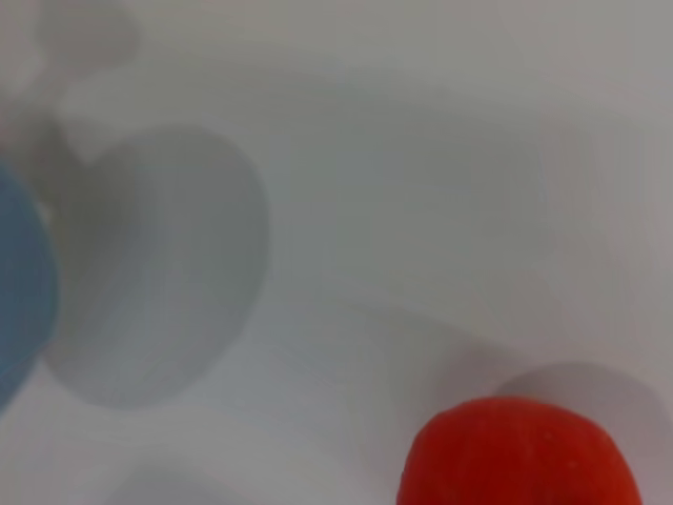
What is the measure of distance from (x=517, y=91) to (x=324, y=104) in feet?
0.334

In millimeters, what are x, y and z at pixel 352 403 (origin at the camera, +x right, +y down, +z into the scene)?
(4, 71, 304)

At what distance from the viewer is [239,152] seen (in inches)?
14.02

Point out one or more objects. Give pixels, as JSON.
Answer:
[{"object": "orange", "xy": [514, 455]}, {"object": "bowl", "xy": [20, 285]}]

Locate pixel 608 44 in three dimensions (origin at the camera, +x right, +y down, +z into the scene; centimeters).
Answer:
(12.4, -9.8, 30.1)

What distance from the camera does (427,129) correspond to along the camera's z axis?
12.84 inches

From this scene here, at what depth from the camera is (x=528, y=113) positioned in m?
0.312

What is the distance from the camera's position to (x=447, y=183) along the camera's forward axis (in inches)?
12.44

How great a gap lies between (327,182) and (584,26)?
0.475 ft

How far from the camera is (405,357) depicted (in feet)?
0.991

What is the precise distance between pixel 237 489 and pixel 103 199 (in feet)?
0.602

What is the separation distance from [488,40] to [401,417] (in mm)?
192

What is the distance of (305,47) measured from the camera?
36.1cm

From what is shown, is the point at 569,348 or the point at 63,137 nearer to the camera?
the point at 569,348

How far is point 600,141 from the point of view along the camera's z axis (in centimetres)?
29.7

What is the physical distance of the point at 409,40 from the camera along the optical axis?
0.341 metres
